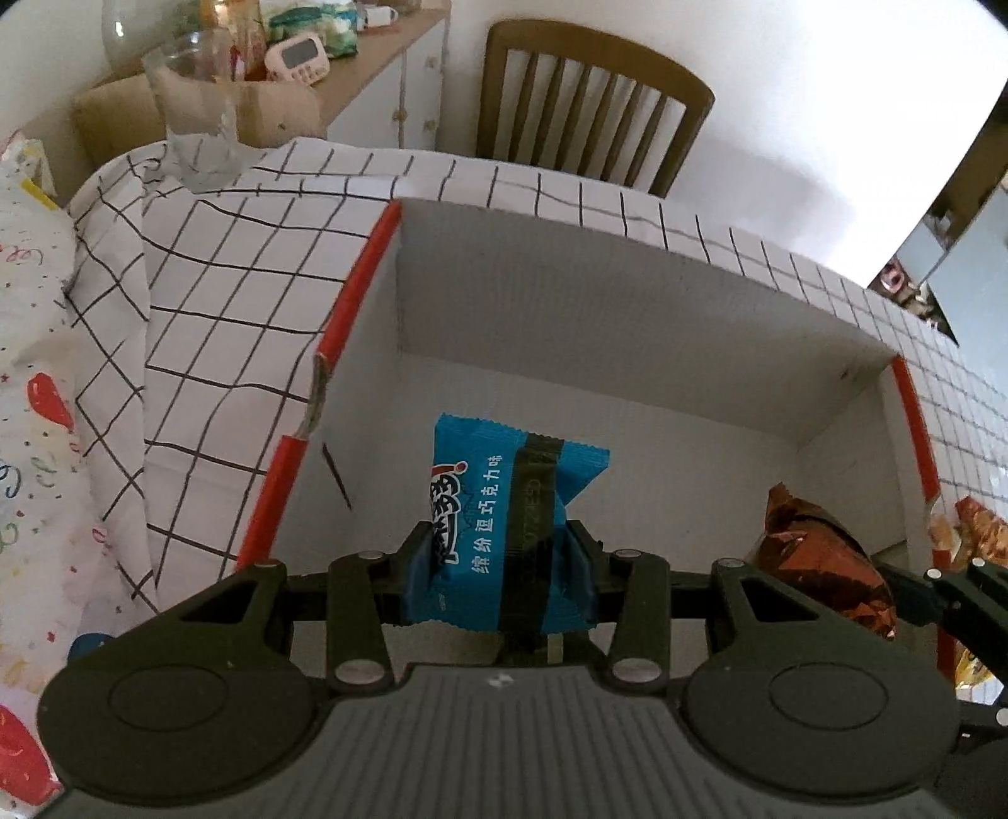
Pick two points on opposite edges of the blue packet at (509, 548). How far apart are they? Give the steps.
Actual span ≈ 5.7 cm
Opposite edges: (498, 630), (525, 432)
Span in pixels = √((525 − 498)² + (630 − 432)²) = 200 px
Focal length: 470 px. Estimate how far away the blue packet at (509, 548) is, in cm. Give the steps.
Distance = focal length × actual span / span in pixels = 470 × 5.7 / 200 = 13.4 cm
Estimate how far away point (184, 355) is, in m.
0.238
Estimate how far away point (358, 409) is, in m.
0.184
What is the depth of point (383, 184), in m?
0.326
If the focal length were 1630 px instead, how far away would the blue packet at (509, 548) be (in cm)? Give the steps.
Distance = focal length × actual span / span in pixels = 1630 × 5.7 / 200 = 46.5 cm
